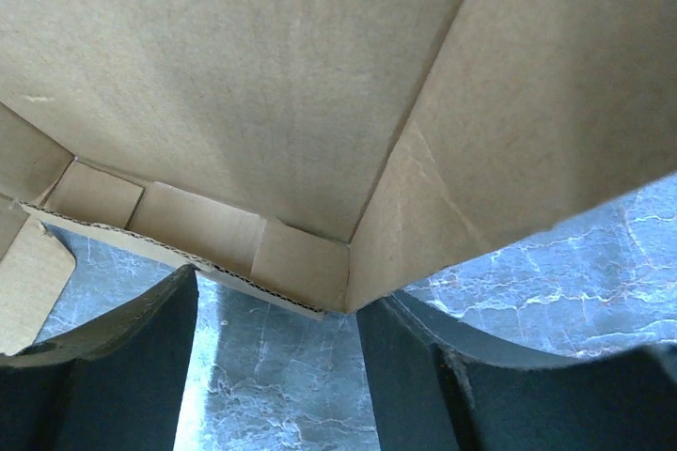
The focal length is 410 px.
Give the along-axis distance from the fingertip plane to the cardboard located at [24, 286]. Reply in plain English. The along-axis distance from the fingertips to the cardboard located at [24, 286] works out to 0.005 m.
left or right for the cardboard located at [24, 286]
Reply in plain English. To reach the cardboard located at [24, 286], the hand has to go left.
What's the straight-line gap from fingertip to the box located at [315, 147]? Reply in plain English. The gap from the gripper tips to the box located at [315, 147] is around 0.067 m.
